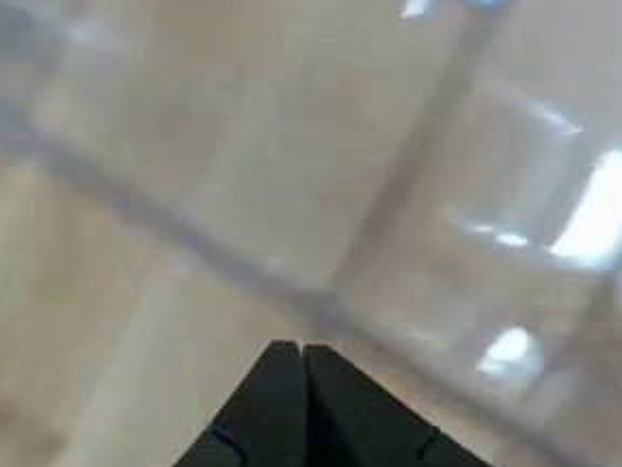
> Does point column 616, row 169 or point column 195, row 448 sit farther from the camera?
Point column 616, row 169
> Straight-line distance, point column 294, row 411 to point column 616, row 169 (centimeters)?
10.1 cm
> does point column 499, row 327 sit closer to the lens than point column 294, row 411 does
No
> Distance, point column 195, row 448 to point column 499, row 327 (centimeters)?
9.7 cm
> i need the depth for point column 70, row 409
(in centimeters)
16.1 cm
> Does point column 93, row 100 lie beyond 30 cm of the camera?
No
